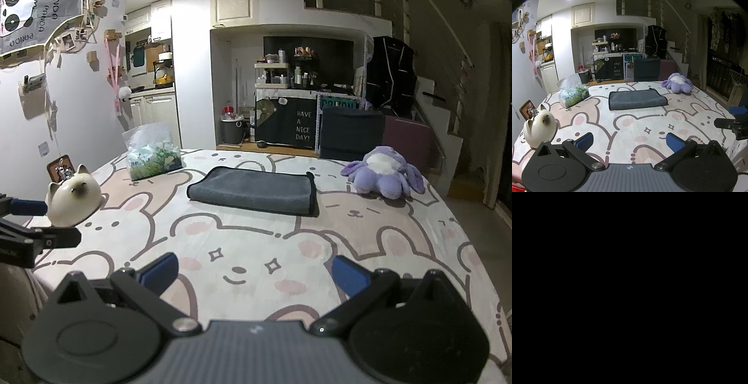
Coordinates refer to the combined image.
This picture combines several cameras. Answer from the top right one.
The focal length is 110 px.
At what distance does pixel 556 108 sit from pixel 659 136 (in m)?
0.558

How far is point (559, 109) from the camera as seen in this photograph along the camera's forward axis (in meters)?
0.529

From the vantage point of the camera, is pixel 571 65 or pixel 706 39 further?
pixel 706 39

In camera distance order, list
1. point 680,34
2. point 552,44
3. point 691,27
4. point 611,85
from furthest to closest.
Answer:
1. point 691,27
2. point 680,34
3. point 552,44
4. point 611,85

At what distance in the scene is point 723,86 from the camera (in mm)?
2080

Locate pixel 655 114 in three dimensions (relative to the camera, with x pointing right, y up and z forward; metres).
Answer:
(0.116, -0.032, 0.491)

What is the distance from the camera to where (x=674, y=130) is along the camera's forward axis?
1.327 feet

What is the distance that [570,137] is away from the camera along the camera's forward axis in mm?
370

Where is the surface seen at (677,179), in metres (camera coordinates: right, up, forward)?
(0.025, -0.037, 0.045)

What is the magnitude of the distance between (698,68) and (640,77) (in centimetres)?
252.6

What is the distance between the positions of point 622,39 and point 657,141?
2.469 metres

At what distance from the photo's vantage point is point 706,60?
2324 mm

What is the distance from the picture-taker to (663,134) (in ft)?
1.284

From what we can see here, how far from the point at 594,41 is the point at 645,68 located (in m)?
1.396

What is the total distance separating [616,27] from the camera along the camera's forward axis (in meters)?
1.991

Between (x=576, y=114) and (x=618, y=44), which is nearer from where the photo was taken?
(x=576, y=114)

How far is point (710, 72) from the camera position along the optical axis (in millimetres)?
2432
